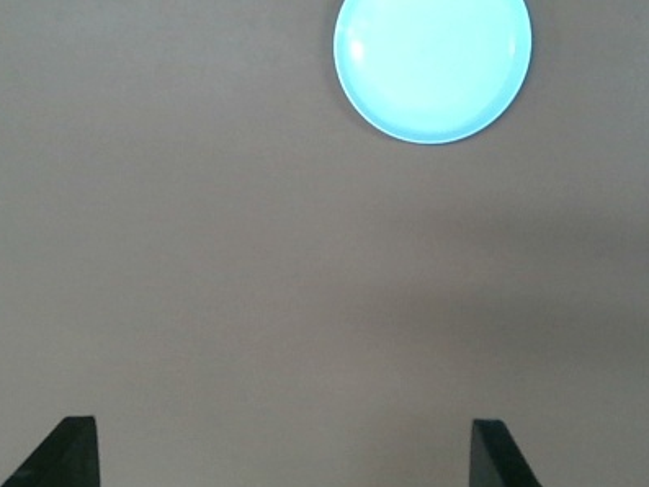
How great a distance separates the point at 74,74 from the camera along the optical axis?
0.645m

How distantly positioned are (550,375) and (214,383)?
359 millimetres

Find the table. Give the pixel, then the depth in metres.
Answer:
[288, 484], 0.722 metres

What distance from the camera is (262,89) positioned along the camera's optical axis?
0.632 m

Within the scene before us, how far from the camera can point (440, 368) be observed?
0.679m

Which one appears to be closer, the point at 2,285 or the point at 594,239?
the point at 594,239

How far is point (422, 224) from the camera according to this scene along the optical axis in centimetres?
64.9

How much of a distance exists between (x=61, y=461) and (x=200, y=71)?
55.3cm

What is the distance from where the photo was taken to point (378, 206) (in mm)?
648

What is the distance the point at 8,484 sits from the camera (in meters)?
0.120

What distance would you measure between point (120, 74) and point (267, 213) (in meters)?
0.207

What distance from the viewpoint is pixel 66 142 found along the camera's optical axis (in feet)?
2.167

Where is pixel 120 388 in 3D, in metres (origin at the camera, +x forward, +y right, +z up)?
(0.714, -0.228, -0.161)

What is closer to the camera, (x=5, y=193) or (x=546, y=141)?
(x=546, y=141)

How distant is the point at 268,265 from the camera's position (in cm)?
67.0

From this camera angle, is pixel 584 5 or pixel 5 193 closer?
pixel 584 5

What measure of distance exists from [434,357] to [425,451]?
110 millimetres

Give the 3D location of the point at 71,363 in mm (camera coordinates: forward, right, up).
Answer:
(713, -283, -134)
